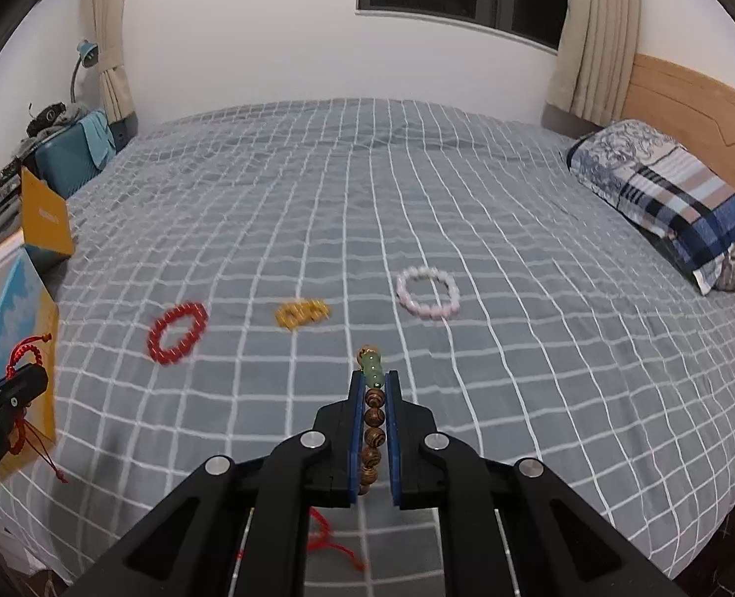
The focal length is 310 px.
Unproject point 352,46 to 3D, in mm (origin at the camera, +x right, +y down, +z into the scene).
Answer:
(-62, -887, 800)

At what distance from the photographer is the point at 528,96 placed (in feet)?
2.926

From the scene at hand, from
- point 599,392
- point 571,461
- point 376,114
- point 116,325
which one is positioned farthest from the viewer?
point 376,114

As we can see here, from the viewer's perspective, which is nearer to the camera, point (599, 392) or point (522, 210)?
point (599, 392)

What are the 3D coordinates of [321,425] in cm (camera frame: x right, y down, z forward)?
(-1.3, 3.6, 8.1)

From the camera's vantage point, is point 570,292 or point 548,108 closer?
point 570,292

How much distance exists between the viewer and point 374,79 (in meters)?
0.891

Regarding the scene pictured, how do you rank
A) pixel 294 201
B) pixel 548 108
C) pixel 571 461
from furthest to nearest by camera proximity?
1. pixel 548 108
2. pixel 294 201
3. pixel 571 461

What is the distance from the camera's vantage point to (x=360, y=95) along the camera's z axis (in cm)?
93.4

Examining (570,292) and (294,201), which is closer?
(570,292)

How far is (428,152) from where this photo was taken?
72.5 centimetres

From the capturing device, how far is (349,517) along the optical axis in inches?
6.33

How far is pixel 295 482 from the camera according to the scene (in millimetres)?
56

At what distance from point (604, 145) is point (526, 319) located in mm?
779

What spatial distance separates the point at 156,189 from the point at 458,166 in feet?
2.426

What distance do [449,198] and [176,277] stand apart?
464 millimetres

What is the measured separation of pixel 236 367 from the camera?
0.245m

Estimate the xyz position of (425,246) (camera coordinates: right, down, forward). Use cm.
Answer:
(7.5, -6.7, 38.8)

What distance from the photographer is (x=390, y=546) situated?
14.5 cm

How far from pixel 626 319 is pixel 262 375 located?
1.406 feet

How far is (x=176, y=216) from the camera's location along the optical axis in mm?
454

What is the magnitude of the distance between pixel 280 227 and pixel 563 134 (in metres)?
1.277

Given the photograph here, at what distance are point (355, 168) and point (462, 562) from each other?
0.670 m
